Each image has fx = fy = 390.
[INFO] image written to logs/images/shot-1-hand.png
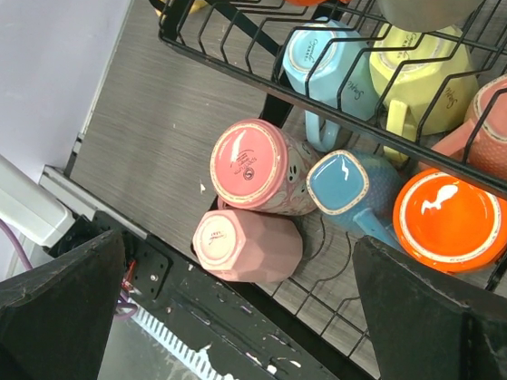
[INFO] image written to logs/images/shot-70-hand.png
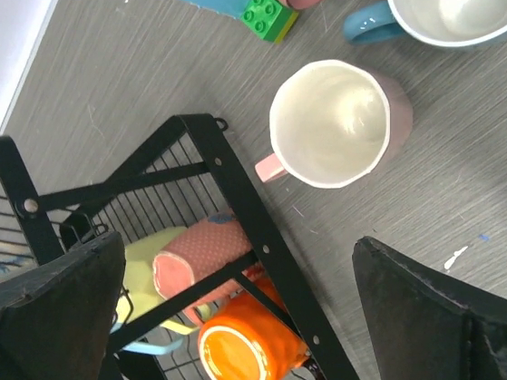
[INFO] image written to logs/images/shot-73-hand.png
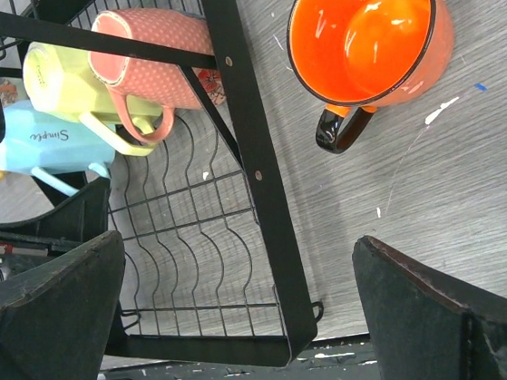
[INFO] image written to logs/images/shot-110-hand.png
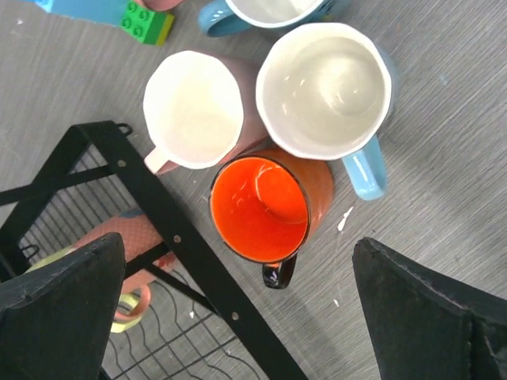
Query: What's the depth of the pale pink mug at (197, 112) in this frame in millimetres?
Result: 279
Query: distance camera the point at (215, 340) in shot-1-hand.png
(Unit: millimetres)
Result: 517
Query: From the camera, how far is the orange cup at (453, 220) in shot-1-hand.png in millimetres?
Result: 296
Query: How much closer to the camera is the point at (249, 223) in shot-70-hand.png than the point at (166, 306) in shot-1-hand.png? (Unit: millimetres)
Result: 198
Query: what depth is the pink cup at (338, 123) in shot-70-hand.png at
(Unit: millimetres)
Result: 348
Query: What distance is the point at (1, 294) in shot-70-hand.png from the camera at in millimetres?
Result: 85
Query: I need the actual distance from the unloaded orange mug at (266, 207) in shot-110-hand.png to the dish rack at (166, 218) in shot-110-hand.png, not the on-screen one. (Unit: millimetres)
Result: 101
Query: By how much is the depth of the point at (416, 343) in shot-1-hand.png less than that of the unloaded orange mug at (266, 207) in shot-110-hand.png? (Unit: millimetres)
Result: 293
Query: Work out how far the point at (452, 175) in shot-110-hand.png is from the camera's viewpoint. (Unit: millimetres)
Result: 321
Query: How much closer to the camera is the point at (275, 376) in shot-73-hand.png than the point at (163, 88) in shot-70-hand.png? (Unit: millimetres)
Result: 68
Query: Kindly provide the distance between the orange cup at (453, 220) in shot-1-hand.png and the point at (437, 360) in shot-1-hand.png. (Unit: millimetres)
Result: 238
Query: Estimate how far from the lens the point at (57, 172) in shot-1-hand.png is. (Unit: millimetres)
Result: 789
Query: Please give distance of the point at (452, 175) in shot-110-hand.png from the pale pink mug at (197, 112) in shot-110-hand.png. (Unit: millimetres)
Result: 211
